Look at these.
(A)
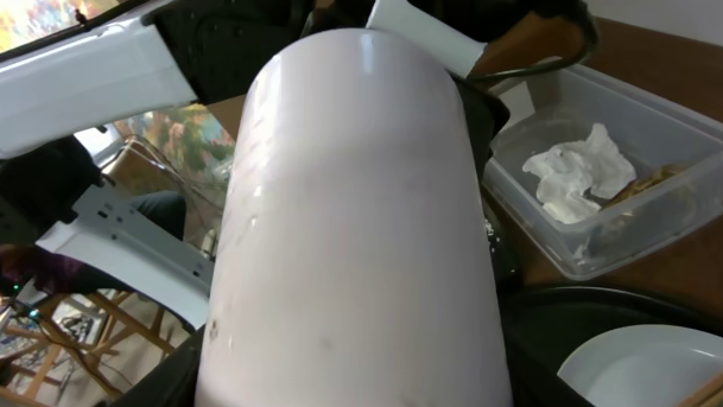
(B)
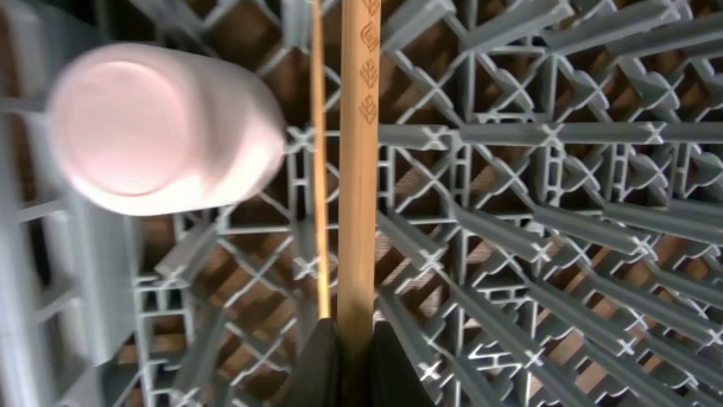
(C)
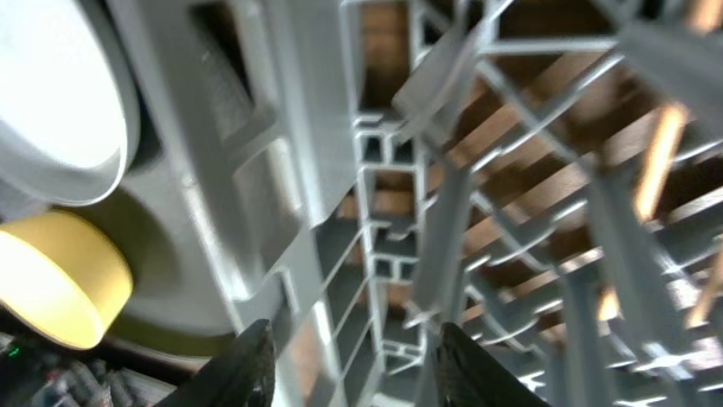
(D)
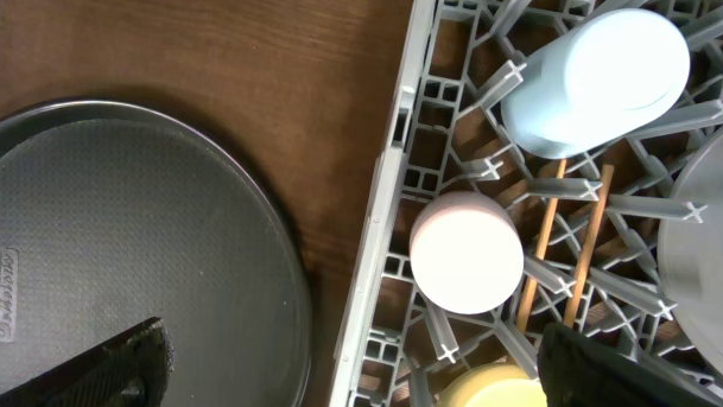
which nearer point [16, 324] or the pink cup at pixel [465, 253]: the pink cup at pixel [465, 253]
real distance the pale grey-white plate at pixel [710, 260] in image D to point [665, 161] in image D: 8 centimeters
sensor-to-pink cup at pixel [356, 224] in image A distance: 7 centimeters
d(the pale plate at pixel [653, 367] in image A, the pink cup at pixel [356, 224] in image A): 42 centimeters
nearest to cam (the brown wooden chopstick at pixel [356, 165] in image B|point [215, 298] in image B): the brown wooden chopstick at pixel [356, 165] in image B
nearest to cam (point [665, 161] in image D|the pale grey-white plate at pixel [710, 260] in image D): the pale grey-white plate at pixel [710, 260] in image D
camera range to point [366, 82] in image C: 17 centimeters
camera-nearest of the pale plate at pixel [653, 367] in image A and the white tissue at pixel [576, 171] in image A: the pale plate
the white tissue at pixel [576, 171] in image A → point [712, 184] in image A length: 13 centimeters
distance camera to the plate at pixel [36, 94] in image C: 24 centimeters
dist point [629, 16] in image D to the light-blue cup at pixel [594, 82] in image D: 3 centimeters
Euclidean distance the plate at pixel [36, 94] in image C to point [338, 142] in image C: 22 centimeters
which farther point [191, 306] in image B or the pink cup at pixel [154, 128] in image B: point [191, 306] in image B
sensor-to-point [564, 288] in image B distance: 28 centimeters
